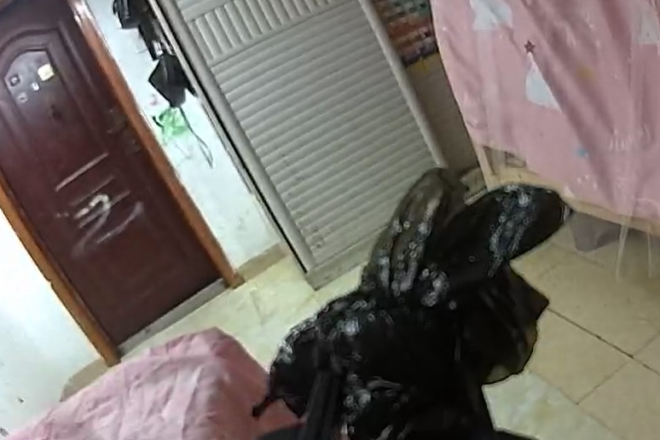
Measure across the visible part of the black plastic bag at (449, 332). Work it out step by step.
Physical size ≈ 4.1 cm
Edges: (359, 284), (519, 370)
Size in the image = √((519 - 359)² + (370 - 284)²) = 182 px
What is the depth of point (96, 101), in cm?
229.8
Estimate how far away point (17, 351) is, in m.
2.135
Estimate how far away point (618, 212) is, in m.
1.243
